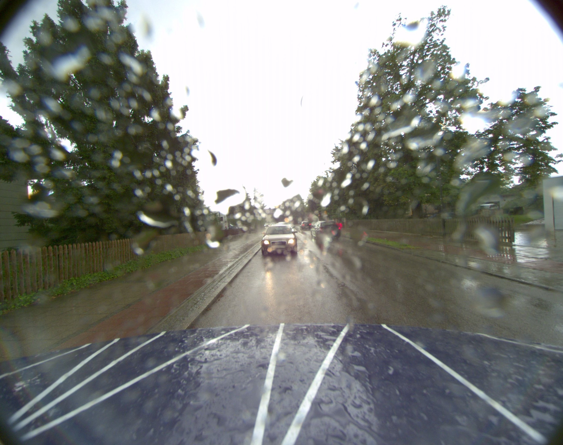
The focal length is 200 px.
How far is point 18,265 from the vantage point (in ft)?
12.3

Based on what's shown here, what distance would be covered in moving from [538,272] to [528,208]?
2319 cm

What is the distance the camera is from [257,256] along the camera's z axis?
979 cm

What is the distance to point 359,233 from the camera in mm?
18271

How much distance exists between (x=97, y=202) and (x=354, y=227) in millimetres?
22379

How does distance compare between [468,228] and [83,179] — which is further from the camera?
[468,228]

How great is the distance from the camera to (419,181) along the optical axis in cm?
1414

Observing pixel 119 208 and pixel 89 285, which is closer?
pixel 89 285

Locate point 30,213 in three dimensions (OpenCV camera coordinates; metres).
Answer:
(-9.83, -0.42, 7.70)

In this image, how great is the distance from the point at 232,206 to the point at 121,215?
32.1 metres

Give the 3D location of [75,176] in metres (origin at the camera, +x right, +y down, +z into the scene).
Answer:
(-6.35, -1.48, 6.06)

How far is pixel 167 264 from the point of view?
8.04 meters

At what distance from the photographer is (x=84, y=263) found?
5.03 metres

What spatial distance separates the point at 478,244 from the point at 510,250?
130cm

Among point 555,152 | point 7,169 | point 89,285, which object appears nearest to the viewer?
point 89,285

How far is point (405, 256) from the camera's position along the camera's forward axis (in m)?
8.31

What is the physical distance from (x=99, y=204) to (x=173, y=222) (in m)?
4.75

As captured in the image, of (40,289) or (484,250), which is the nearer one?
(40,289)

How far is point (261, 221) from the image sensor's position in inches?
1635

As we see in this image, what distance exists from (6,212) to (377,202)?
23.8 m

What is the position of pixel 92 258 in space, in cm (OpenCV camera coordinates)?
(-500, 88, 521)

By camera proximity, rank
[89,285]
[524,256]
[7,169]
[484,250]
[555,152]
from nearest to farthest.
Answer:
[89,285] → [7,169] → [524,256] → [484,250] → [555,152]

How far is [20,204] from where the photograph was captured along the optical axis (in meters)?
7.76
